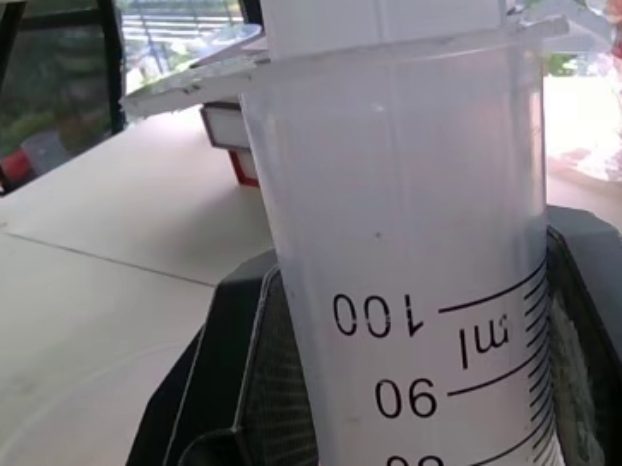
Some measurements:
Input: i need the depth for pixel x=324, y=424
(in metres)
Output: Estimated at 0.086 m.
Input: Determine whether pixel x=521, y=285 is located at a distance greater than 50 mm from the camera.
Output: Yes.
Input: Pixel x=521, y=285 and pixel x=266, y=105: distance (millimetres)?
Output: About 35 mm, straight-line.
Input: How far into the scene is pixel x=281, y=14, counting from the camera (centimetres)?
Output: Maybe 7.3 cm.
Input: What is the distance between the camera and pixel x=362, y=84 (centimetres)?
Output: Around 6.8 cm.
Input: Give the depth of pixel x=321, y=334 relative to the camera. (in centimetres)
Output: The depth is 8.1 cm.
